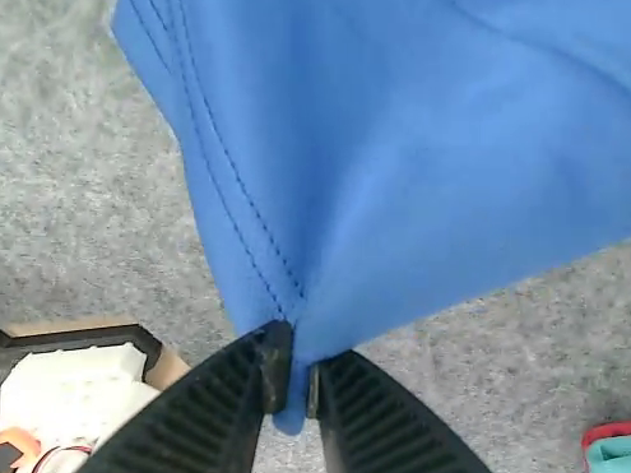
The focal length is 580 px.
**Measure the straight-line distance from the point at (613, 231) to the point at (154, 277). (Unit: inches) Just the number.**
6

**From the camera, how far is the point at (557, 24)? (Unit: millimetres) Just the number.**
160

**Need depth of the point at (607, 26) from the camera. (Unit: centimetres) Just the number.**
16

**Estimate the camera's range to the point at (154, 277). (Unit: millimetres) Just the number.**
226

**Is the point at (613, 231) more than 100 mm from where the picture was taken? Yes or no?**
yes

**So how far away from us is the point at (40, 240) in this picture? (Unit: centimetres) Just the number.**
22

